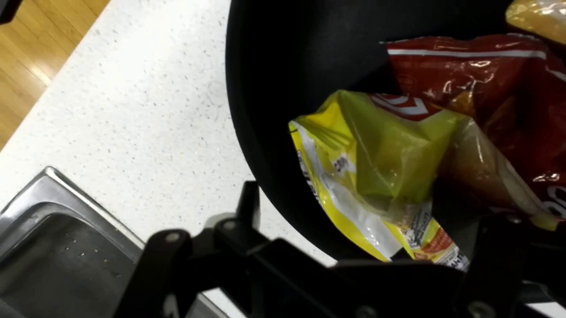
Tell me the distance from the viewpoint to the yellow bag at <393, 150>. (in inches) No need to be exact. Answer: 6 in.
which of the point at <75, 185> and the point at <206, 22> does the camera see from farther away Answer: The point at <75, 185>.
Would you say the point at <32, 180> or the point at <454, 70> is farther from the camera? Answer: The point at <32, 180>.
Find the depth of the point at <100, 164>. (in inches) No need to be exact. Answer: 13 in.
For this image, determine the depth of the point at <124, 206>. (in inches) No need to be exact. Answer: 13 in.
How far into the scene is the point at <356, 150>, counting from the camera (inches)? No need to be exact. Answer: 6 in.
